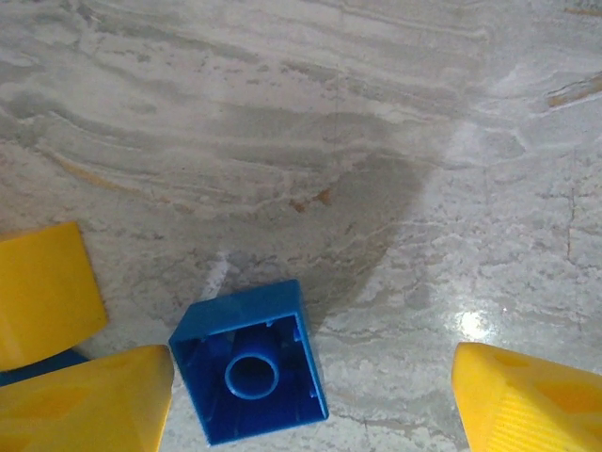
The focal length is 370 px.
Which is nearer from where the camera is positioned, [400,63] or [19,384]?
[19,384]

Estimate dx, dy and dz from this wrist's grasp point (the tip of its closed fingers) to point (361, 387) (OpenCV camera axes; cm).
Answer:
(1.7, 1.6, 2.5)

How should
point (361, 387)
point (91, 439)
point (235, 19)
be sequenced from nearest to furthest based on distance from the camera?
1. point (91, 439)
2. point (235, 19)
3. point (361, 387)

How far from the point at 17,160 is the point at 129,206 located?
0.031 metres

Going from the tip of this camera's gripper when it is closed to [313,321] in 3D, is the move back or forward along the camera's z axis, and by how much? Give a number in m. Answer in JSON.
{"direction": "forward", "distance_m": 0.018}

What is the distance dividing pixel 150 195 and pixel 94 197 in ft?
0.051

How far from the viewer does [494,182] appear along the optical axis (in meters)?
0.103

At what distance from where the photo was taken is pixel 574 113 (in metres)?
0.099

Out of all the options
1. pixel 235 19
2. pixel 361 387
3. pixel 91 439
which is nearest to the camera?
pixel 91 439

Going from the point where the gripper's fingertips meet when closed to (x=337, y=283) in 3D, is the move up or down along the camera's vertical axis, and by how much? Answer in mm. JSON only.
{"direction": "up", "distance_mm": 18}

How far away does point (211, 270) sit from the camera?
106mm

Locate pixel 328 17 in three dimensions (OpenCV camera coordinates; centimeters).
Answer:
(0.6, -5.2, 9.1)

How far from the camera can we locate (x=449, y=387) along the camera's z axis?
119 mm

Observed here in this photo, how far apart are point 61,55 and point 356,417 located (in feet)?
0.439

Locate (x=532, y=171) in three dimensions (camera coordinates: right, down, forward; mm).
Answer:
(64, -15, 103)

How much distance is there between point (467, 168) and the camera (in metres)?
0.102

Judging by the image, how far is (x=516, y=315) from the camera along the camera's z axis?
11.3cm

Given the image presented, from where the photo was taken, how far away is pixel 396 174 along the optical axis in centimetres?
10.1

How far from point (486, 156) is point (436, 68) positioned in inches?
1.09

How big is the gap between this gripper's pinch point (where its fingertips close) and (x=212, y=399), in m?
0.029

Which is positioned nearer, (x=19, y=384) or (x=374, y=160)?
(x=19, y=384)

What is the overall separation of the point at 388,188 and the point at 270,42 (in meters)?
0.049

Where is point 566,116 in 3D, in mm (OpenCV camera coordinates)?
(71, -30, 99)

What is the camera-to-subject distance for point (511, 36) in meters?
0.094

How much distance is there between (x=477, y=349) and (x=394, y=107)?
6.3cm

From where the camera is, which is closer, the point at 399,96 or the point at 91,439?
the point at 91,439

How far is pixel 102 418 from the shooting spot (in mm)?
65
